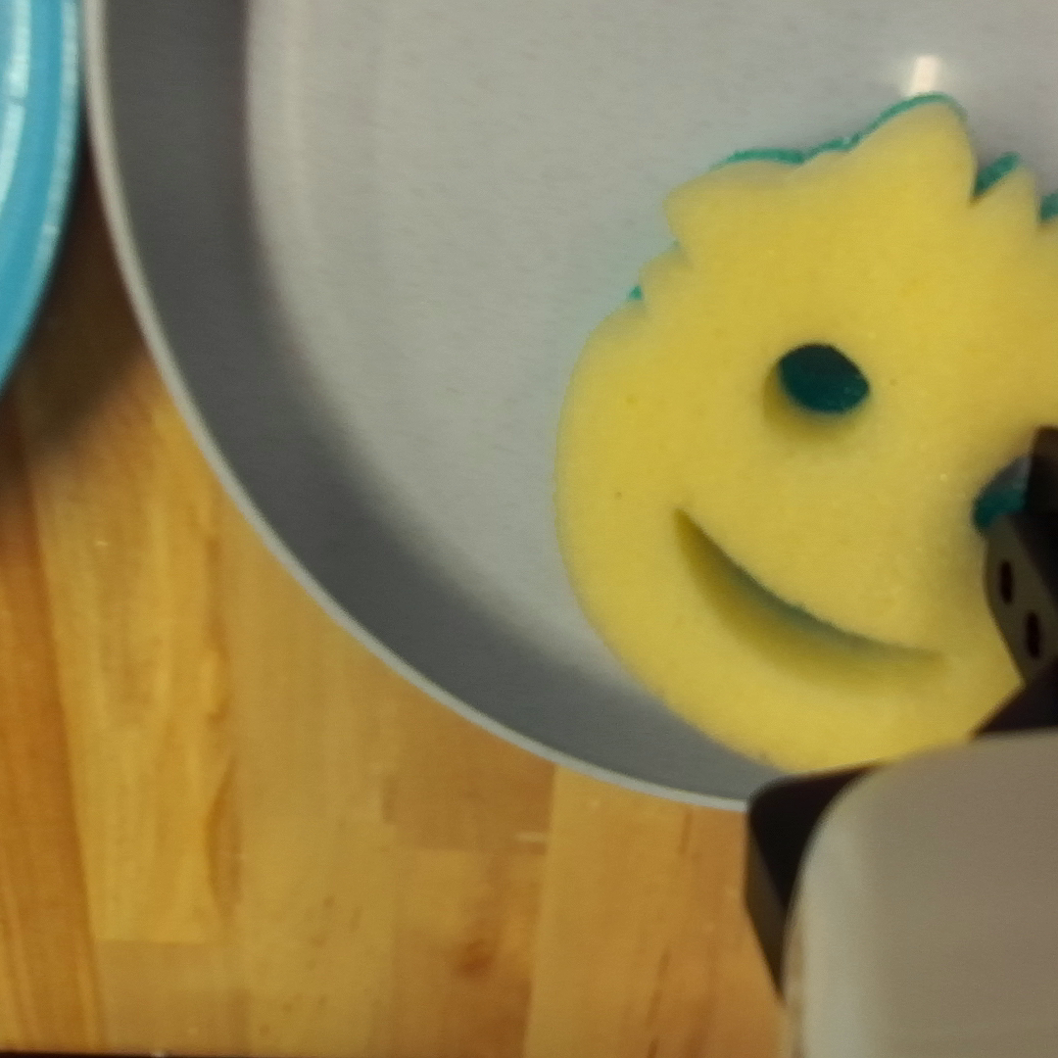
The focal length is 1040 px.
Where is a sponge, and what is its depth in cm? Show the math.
Location: (806, 469)
Edge pixels: (669, 706), (1022, 167)
Span in the image = √((1022 - 669)² + (706 - 167)²) = 644 px
True span ≈ 9.6 cm
Depth = focal length × true span / span in the image = 1040 × 9.6 / 644 = 15.5 cm
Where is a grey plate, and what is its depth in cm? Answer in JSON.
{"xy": [413, 293], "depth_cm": 18.3}
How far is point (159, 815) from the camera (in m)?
0.233
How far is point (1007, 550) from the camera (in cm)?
14.2
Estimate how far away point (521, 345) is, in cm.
18.8
